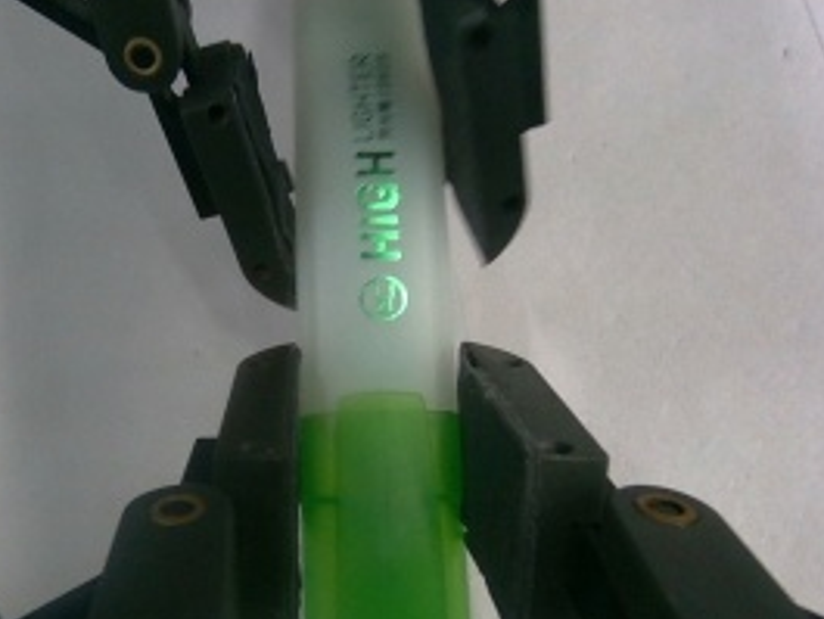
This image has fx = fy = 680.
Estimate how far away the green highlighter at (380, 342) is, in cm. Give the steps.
True size ≈ 1.9 cm
Opposite edges: (302, 345), (454, 341)
Size in pixels = √((454 - 302)² + (345 - 341)²) = 152 px
Distance = focal length × true size / size in pixels = 680 × 1.9 / 152 = 8.5 cm
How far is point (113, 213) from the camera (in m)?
0.150
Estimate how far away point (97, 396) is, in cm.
14.1
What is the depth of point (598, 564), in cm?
6.7
